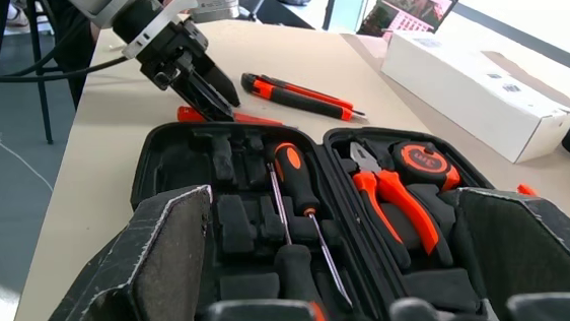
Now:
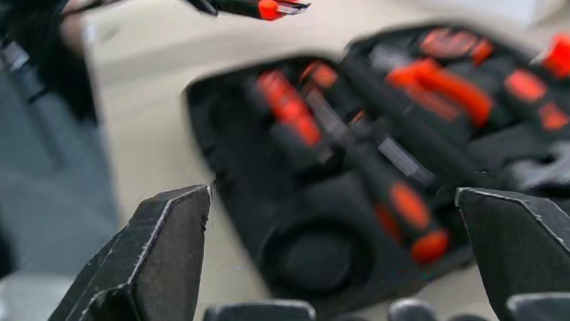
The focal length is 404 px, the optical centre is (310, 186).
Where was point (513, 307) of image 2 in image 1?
on the gripper
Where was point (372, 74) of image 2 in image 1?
[338, 171]
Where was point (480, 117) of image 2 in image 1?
[425, 248]
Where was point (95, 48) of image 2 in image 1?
[96, 58]
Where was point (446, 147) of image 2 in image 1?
[376, 274]
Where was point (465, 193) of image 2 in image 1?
on the gripper
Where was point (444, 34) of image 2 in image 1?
[422, 149]
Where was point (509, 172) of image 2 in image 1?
hidden
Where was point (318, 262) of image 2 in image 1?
out of view
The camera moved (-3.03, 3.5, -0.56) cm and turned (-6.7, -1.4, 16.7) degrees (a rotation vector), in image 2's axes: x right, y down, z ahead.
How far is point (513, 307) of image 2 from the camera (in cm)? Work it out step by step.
Match in image 1: it moves with the camera, so can't triangulate
Depth by eye ≈ 5.2 cm
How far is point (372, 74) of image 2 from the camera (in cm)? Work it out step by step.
Match in image 1: (338, 171)
Lens distortion: small
Corrected for the turn = (338, 171) rotated by (6.7, 1.4, -16.7) degrees = (336, 115)
Shift in y = 115 - 74 = 41 px
Pixels from centre = 115 - 186 = -71 px
Depth = (focal length · move down - pixels from centre · move ahead) / shift = (404 · 3.5 - (-71) · (-0.56)) / 41 = (1414 - 39.76) / 41 = 1374.24 / 41 = 33.5 cm
